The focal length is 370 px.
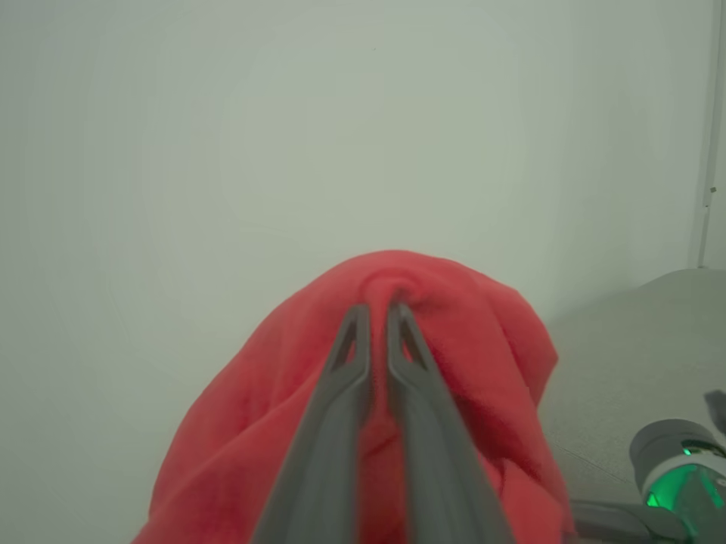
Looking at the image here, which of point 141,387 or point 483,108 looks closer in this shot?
point 141,387

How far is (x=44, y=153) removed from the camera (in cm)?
40.4

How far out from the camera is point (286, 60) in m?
0.506

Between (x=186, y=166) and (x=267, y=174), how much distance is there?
0.101 metres

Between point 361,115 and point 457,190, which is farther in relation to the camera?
point 457,190

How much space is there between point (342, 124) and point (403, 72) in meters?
0.135

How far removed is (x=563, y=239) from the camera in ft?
2.595

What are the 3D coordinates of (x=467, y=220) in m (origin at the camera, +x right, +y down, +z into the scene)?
(0.211, -0.104, 0.733)

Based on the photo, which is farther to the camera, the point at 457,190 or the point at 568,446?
the point at 457,190

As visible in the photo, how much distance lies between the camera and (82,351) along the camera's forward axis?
1.503 ft

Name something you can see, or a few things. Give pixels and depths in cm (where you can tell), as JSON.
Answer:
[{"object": "pale wall", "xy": [203, 137], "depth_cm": 47.8}, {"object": "red garment", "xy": [263, 409]}]

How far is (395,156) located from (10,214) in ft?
1.642

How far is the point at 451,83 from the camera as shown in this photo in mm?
632

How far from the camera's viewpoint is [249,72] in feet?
1.603

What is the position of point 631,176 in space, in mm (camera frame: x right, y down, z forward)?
(655, -235, 857)

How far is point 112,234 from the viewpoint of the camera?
453 millimetres

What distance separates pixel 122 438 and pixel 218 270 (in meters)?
0.259

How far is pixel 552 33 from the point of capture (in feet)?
2.347
